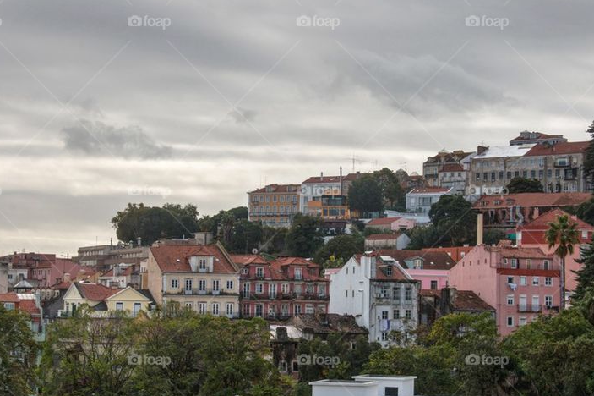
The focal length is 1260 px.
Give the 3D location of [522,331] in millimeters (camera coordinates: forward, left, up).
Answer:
(75388, -13567, -8003)

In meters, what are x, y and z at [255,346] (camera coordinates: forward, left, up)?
(67.82, 2.24, -8.02)

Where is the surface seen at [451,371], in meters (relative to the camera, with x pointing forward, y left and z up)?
(68.40, -8.44, -9.43)

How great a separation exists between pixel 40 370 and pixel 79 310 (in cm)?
889

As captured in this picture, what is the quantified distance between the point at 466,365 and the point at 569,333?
32.9 ft

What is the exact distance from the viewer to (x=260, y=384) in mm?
63652

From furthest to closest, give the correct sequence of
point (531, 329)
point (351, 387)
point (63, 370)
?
point (531, 329) > point (63, 370) > point (351, 387)

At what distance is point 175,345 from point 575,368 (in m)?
21.1

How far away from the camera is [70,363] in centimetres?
6195

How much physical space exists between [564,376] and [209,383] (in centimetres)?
1855

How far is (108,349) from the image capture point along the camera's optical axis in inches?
2565

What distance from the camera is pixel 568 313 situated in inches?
2985

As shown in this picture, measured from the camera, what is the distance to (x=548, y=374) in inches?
2596

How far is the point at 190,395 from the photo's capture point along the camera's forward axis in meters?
62.3

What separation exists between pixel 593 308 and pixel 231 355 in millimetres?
23862

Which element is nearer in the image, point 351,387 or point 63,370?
point 351,387

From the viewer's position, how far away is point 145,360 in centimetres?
6353

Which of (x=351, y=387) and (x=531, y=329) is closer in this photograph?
(x=351, y=387)

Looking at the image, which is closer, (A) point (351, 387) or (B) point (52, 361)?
(A) point (351, 387)

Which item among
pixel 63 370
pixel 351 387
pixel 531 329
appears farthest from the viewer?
pixel 531 329

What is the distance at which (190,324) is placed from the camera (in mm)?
67469

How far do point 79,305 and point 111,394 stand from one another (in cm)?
1436

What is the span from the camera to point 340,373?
7847cm
